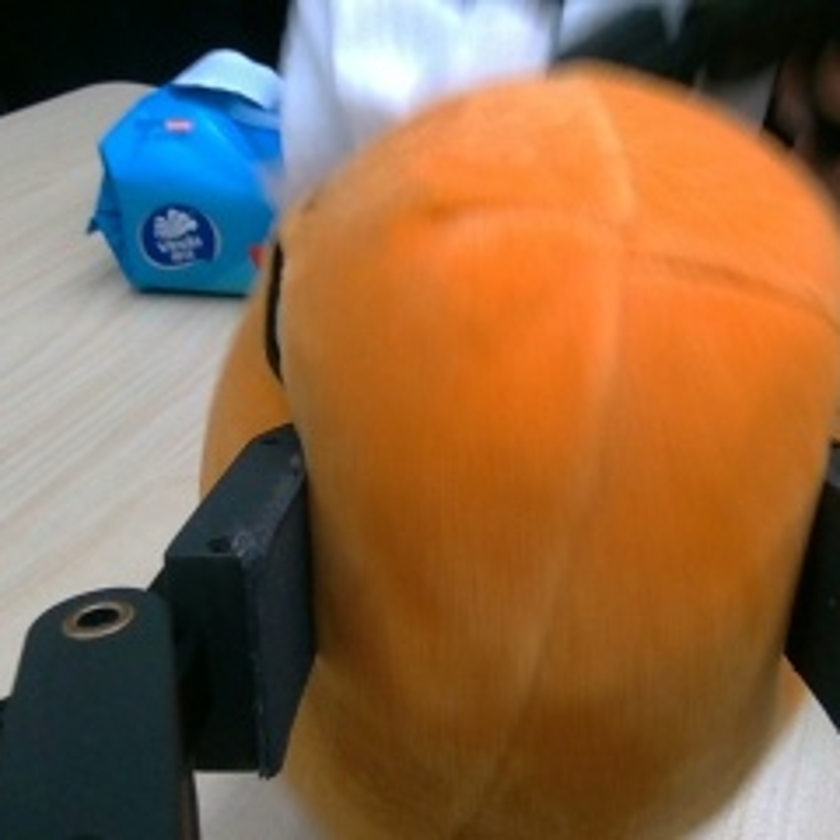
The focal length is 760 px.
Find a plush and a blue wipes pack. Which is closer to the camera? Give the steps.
Plush: at (568, 323), depth ≈ 6.9 cm
Blue wipes pack: at (190, 148), depth ≈ 31.5 cm
Comparison: 6.9 < 31.5
Closer: plush
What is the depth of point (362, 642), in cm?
8.0
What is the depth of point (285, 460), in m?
0.085
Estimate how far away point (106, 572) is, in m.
0.228
